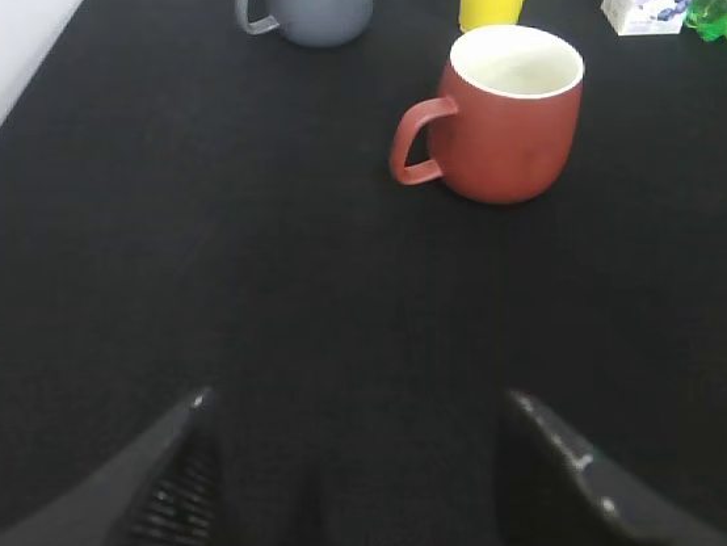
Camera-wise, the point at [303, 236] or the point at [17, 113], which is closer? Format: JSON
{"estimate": "point at [303, 236]"}
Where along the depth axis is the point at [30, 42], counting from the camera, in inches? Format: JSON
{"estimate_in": 20.4}
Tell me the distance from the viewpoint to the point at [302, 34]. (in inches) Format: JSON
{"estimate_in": 20.1}
